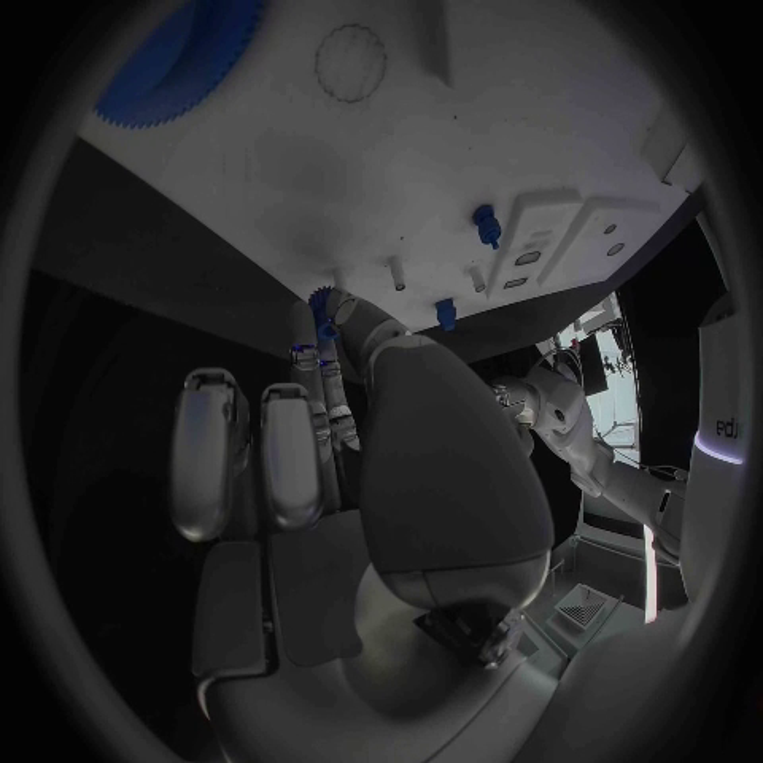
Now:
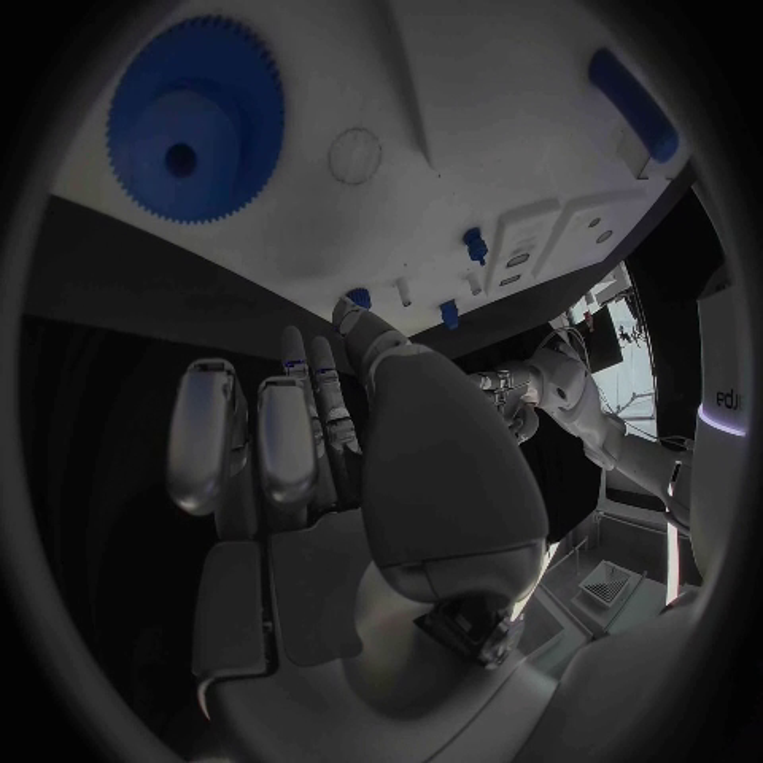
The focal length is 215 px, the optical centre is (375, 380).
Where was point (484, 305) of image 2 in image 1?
[483, 312]
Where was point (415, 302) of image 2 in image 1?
[409, 291]
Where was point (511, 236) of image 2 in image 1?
[526, 223]
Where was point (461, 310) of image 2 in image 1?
[459, 313]
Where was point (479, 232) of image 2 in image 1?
[492, 211]
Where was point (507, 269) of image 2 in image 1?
[515, 268]
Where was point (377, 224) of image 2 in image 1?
[372, 170]
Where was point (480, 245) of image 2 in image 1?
[494, 225]
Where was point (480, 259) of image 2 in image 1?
[493, 242]
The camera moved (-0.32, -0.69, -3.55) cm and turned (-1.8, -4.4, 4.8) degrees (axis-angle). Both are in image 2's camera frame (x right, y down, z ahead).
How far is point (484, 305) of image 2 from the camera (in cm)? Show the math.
Same point in image 1: (483, 312)
Lens distortion: too large to triangulate
Depth by eye: about 30.0 cm
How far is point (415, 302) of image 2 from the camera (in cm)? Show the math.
Same point in image 1: (409, 291)
Lens distortion: too large to triangulate
Depth by eye: about 23.5 cm
